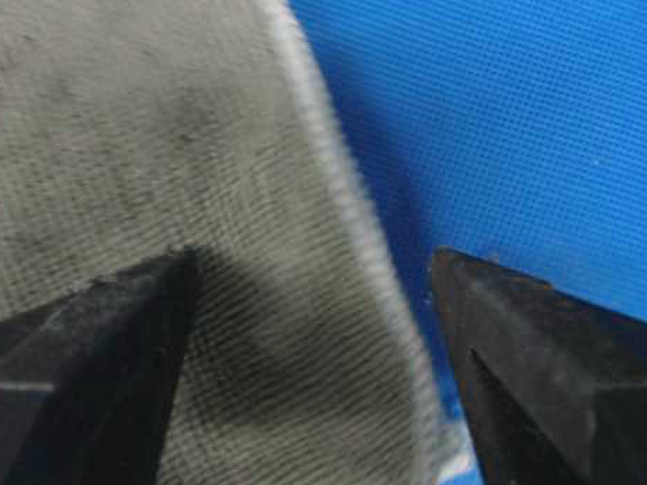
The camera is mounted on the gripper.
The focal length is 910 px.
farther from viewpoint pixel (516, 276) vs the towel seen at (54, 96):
the towel seen at (54, 96)
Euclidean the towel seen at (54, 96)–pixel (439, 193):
76 mm
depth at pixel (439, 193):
182 mm
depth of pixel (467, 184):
183 mm
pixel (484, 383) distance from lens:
130 mm
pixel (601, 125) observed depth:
188 mm
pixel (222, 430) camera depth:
160 mm
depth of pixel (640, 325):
109 mm
